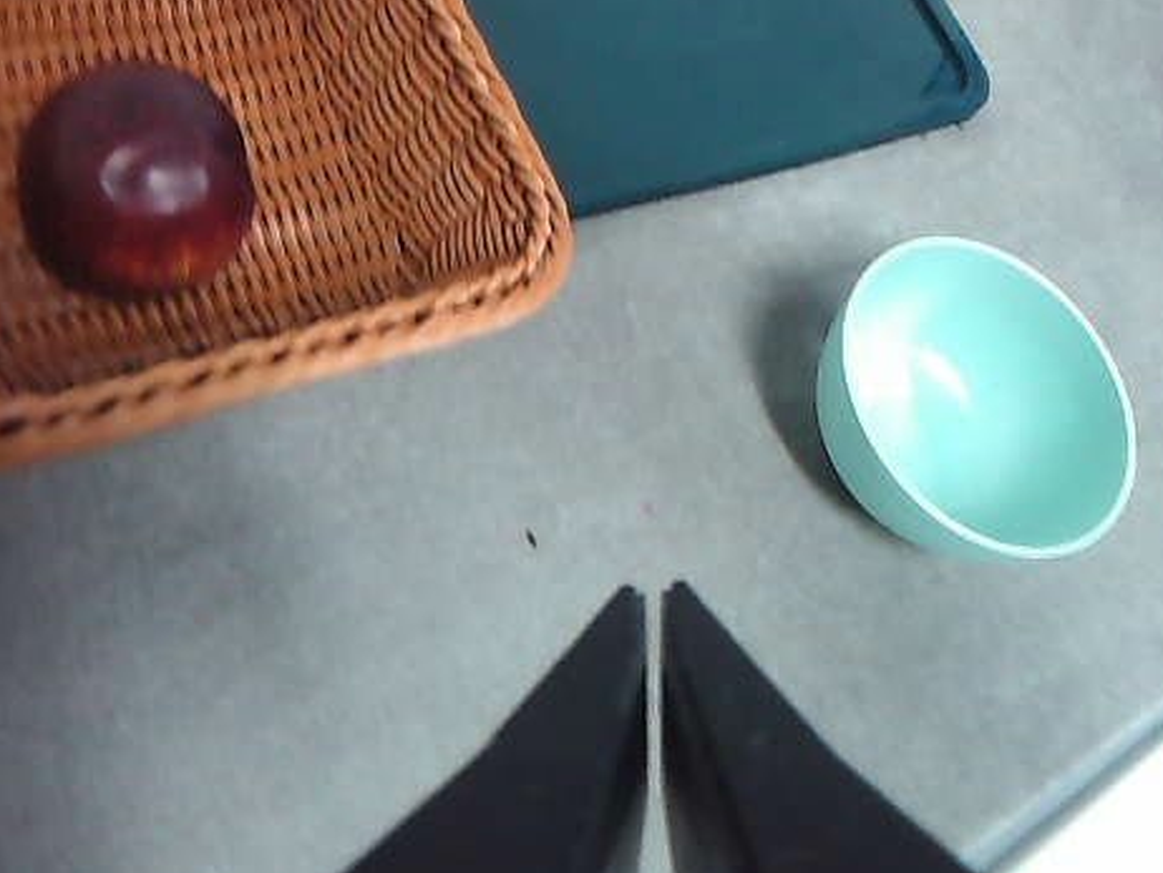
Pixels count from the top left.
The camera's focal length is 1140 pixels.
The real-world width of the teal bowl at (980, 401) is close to 12 centimetres.
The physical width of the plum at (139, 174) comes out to 6 centimetres.
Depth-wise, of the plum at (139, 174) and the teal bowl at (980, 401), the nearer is the plum.
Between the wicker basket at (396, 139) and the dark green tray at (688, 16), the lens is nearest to the wicker basket.
